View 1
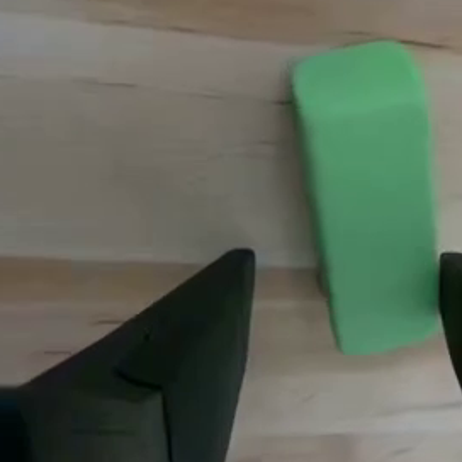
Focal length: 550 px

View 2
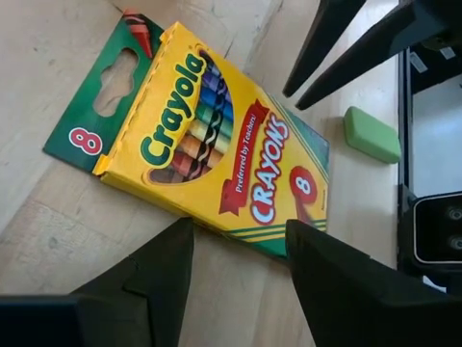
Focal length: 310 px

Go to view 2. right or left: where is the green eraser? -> Right.
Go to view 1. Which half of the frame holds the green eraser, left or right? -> Right.
